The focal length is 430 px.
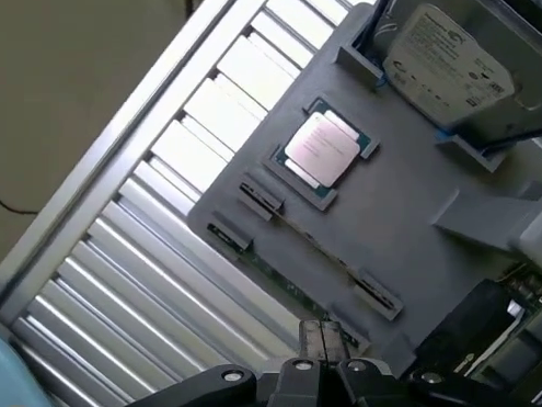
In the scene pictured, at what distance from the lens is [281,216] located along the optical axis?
0.290 meters

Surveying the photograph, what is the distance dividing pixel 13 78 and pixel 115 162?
105.1 cm

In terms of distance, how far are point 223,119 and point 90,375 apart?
23.1 centimetres

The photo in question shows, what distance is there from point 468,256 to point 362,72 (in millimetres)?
153

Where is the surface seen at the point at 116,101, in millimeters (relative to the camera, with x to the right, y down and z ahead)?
(-401, -265, 1138)

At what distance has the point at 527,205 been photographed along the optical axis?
0.193 m

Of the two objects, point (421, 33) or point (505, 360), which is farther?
point (505, 360)

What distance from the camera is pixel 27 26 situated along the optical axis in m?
1.159

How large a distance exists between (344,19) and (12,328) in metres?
0.353

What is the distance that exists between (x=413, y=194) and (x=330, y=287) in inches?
3.61

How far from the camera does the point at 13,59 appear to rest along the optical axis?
1.167 m

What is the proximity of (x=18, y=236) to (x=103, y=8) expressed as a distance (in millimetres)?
651

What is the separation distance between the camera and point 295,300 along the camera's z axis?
1.001 feet

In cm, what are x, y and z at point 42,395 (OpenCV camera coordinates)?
(-16.4, 13.8, 30.9)

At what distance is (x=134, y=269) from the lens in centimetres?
34.1

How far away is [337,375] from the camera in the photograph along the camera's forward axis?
109 mm

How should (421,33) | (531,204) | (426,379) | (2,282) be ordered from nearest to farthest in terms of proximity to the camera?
1. (426,379)
2. (531,204)
3. (421,33)
4. (2,282)

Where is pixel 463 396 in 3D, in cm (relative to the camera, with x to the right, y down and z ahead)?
(4.2, 4.2, 9.1)

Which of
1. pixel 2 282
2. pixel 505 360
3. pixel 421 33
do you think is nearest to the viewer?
pixel 421 33

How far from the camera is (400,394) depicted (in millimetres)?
90

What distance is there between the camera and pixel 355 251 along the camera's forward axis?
316mm

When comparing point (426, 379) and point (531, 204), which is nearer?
point (426, 379)

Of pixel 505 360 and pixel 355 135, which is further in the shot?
pixel 505 360
